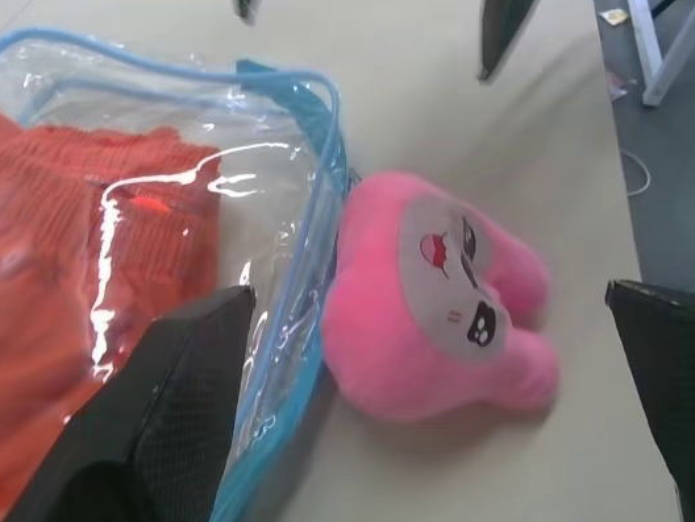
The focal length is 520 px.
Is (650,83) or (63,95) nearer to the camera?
(63,95)

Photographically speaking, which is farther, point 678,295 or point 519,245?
point 519,245

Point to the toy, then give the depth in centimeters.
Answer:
(440, 294), 15.1 centimeters

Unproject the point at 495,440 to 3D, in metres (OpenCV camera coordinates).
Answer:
(0.053, 0.065, 0.182)

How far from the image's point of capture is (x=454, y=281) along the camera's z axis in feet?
0.512

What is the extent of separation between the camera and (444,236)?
0.536 ft

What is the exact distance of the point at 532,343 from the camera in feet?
0.588

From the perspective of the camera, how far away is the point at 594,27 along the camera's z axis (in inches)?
13.72

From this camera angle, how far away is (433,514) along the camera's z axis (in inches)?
6.66

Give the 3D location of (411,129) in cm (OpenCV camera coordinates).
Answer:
(3.5, -7.2, 28.2)

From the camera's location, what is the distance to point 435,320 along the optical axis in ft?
0.481

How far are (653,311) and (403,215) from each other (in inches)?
3.46

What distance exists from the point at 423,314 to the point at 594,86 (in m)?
0.245

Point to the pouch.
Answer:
(288, 183)

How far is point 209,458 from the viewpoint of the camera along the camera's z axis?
0.249 ft

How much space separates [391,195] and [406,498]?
0.332ft

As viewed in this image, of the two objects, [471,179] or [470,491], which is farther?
[471,179]

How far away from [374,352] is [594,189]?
0.175 metres

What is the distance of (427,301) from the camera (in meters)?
0.147
